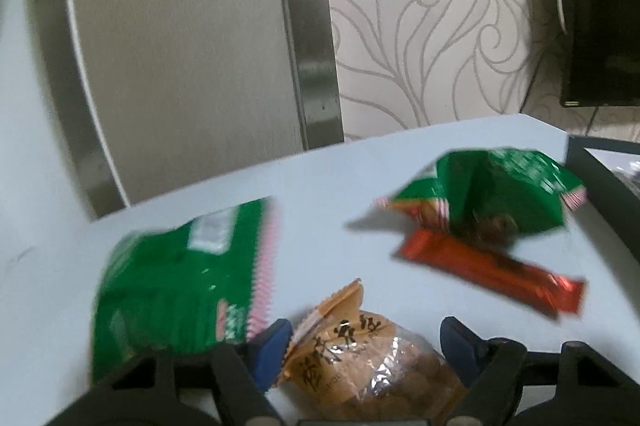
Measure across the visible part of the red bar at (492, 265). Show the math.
Actual size ≈ 2.4 cm
Edges: (484, 289), (497, 253)
Size in the image = √((497 − 484)² + (289 − 253)²) = 38 px
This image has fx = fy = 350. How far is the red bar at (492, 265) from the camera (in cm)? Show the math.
Depth = focal length × actual size / size in the image = 350 × 2.4 / 38 = 22.1 cm
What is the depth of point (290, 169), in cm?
36.6
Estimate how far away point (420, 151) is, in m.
0.375
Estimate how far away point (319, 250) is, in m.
0.247
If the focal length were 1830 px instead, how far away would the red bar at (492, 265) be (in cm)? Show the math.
Depth = focal length × actual size / size in the image = 1830 × 2.4 / 38 = 115.6 cm
